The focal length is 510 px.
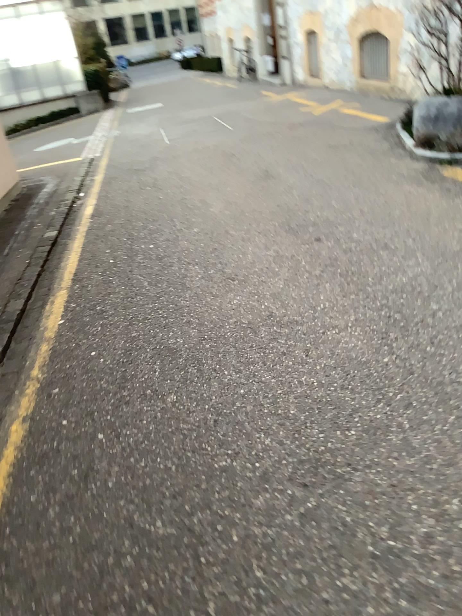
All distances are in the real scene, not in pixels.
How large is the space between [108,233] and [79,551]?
3403 mm

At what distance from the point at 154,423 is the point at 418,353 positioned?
3.83 ft

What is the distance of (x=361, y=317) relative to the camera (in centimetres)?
256

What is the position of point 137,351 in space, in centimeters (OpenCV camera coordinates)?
(-49, 26, 267)

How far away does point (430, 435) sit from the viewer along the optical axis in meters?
1.77

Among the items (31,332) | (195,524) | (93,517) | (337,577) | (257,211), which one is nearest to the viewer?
(337,577)

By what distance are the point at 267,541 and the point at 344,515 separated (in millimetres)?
248

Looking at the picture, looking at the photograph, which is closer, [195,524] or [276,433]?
[195,524]

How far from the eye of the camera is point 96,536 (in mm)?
1656

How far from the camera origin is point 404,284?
2.78m

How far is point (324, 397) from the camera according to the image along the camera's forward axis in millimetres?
2062

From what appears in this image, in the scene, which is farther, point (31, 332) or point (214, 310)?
point (31, 332)

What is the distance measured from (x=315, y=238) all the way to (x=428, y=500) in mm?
2350

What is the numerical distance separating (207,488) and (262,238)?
238cm

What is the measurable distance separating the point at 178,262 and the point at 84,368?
4.31 ft

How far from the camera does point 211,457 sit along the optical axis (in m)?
1.88

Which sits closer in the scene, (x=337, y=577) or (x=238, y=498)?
(x=337, y=577)

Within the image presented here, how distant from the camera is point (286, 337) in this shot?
8.29ft

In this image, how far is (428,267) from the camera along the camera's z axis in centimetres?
290

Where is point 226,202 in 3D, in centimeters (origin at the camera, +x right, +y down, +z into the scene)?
(-3, -93, 477)

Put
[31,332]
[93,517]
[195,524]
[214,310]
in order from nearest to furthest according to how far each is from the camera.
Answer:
[195,524], [93,517], [214,310], [31,332]

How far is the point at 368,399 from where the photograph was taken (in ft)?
6.56

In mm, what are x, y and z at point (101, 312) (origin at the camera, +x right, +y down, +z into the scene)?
(-807, 72, 3188)
